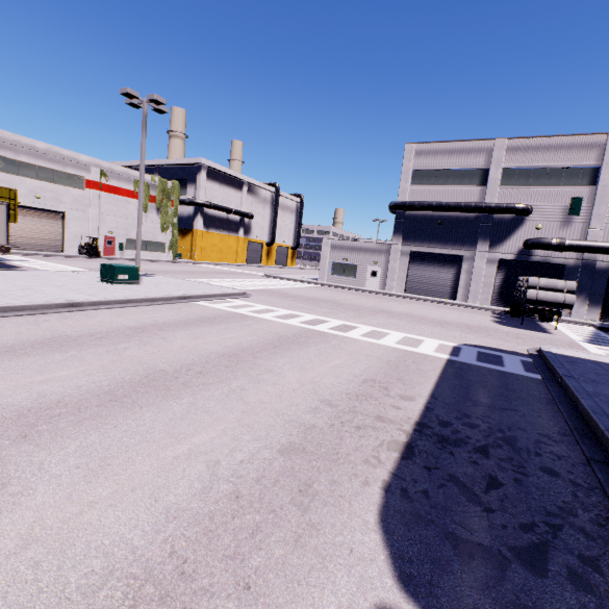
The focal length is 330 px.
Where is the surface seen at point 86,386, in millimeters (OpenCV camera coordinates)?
(-3979, 1503, 6277)

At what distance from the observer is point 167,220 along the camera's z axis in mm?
47869

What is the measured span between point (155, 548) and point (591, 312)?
34.6m

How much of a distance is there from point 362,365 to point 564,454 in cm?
470

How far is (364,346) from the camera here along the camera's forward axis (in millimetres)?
11472

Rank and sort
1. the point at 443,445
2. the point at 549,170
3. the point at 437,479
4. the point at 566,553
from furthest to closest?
the point at 549,170 > the point at 443,445 > the point at 437,479 > the point at 566,553

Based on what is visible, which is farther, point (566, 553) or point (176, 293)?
point (176, 293)

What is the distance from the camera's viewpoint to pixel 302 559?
10.3 ft

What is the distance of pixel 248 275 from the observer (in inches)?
1533

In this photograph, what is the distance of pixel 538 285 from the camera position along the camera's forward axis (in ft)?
62.5

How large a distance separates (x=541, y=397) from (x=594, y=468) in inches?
137

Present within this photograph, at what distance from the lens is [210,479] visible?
4.12 metres

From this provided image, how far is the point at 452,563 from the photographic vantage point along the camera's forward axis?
10.6 feet

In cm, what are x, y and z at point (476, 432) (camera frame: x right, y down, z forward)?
(313, 232, 599)

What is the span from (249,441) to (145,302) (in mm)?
11745

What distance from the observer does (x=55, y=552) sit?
9.93 feet

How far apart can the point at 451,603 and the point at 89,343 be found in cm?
913

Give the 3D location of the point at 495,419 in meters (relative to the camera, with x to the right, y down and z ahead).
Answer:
(3.86, 2.31, 6.64)

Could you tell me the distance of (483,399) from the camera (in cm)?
765

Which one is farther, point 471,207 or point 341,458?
point 471,207

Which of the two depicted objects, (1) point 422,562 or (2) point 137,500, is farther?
(2) point 137,500

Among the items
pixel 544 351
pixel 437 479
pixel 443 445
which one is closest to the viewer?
pixel 437 479

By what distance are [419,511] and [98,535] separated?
3.35 meters
